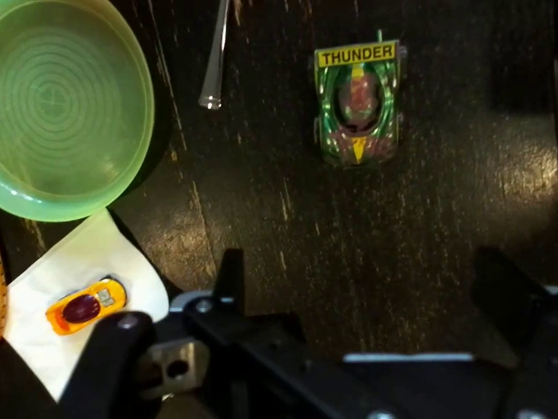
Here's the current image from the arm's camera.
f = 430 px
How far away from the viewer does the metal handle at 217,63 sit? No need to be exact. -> About 32 cm
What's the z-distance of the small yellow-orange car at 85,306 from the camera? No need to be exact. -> About 36 cm
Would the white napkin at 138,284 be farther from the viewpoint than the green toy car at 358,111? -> Yes
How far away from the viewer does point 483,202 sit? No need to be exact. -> About 31 cm
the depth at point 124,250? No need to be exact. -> About 36 cm
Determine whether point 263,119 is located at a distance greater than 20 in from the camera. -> No
